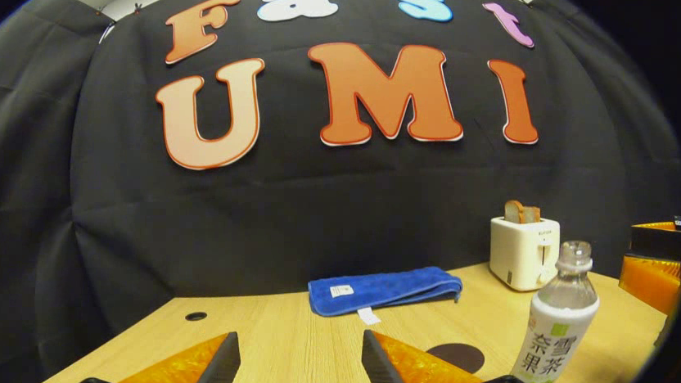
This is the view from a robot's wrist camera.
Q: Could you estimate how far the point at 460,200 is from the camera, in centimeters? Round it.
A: 63
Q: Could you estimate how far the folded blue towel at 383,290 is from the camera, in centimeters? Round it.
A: 57
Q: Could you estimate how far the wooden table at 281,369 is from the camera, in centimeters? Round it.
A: 31
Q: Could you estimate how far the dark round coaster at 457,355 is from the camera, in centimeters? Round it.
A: 30
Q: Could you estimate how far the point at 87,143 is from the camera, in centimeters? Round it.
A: 49
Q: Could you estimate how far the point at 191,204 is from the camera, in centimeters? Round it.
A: 61
